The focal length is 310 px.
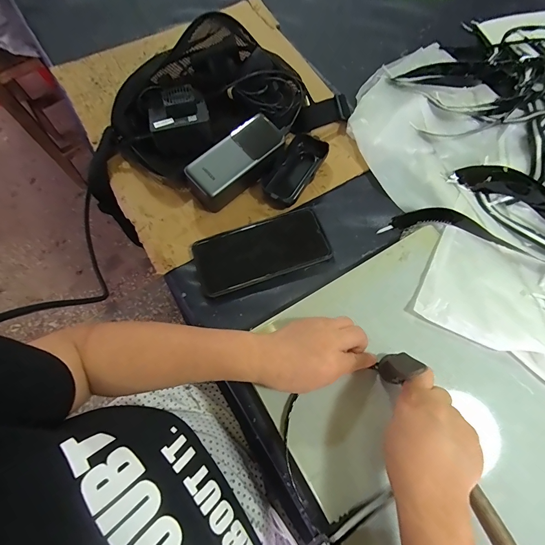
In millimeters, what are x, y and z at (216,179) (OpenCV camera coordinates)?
(-68, -113, 379)

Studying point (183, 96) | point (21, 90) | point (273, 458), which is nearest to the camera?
point (273, 458)

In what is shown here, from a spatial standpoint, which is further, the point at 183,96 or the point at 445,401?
the point at 183,96

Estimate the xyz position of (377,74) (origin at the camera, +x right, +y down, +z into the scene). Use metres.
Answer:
(0.169, -0.321, 0.507)

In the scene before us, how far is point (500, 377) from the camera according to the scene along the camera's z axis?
32.4 centimetres

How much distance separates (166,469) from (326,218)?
0.32 metres

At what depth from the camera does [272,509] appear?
39.7 cm

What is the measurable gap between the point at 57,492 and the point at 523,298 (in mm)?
448

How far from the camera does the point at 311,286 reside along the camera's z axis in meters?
0.38

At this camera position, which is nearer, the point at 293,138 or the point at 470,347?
the point at 470,347

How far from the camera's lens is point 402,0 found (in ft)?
1.91

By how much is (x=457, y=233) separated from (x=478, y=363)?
0.503 ft

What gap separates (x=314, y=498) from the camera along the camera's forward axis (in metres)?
0.29

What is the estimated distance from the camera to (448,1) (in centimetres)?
57.5

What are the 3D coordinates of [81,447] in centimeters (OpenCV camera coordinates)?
(-11.9, 10.9, 19.6)

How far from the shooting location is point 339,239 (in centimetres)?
40.8

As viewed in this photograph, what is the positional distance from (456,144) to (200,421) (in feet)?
1.70

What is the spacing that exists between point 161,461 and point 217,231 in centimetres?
25.6

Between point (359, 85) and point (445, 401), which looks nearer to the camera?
point (445, 401)

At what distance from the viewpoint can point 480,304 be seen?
344 millimetres

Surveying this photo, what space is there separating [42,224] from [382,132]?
1594 mm

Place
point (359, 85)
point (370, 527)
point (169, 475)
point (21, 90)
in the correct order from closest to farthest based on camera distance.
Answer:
point (169, 475), point (370, 527), point (359, 85), point (21, 90)

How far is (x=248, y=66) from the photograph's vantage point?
0.44 metres
